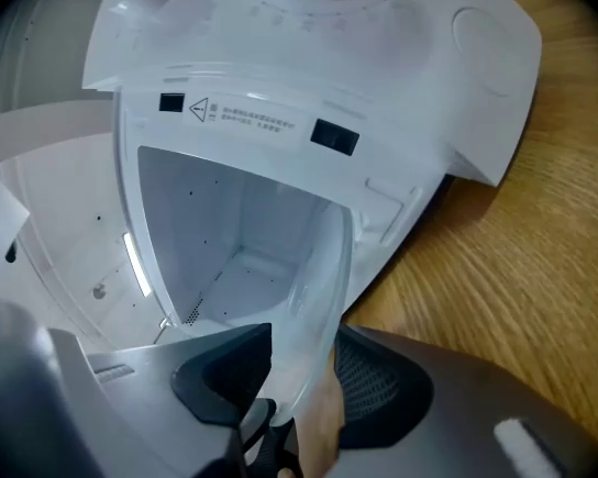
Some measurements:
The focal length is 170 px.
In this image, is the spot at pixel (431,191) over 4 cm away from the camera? Yep.
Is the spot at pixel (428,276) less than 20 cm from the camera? Yep.
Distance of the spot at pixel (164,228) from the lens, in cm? It's 15.4 cm away.
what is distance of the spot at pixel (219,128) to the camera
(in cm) Estimated at 7.8 cm.
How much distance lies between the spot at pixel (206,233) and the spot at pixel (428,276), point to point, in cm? roughly 31.1 cm
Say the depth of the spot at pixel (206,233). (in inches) Its depth is about 10.8 in.
